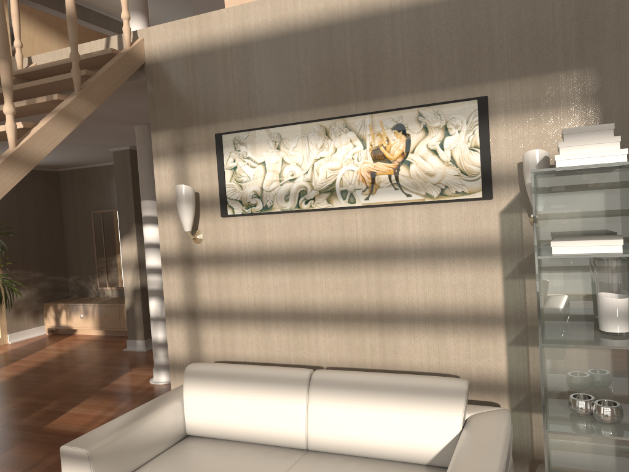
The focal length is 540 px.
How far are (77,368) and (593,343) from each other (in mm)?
5352

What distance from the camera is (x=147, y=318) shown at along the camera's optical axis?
6.49 metres

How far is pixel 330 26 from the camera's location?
288cm

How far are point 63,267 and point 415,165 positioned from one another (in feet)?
23.2

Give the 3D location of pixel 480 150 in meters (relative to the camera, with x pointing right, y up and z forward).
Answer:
(0.79, 0.41, 2.61)

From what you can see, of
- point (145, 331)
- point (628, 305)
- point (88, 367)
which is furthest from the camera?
point (145, 331)

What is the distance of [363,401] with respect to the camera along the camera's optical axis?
8.03ft

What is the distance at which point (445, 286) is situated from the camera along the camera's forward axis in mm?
2735

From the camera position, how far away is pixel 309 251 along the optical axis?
9.91 feet

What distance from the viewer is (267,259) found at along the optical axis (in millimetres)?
3128

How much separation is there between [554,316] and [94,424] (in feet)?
11.3

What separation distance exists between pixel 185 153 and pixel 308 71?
91cm

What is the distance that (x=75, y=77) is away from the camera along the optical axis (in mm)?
2899

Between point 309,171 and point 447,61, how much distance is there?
0.90 m

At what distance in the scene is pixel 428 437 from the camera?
2.31m

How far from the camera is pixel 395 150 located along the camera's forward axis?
2776 mm

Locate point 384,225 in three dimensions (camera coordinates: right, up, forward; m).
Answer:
(0.37, 0.05, 2.84)

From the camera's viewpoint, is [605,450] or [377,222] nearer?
[605,450]

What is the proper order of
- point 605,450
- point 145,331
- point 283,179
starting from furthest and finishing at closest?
1. point 145,331
2. point 283,179
3. point 605,450

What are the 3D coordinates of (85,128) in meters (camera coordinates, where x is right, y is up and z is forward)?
(-2.11, 0.98, 5.00)

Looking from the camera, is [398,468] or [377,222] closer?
[398,468]

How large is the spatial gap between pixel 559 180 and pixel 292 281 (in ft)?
4.88

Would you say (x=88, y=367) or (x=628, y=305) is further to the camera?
(x=88, y=367)
